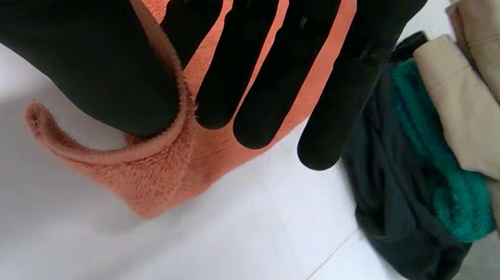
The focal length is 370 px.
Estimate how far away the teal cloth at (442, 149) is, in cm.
31.4
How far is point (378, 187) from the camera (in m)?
0.324
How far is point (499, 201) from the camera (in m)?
0.289
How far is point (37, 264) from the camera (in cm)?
19.7
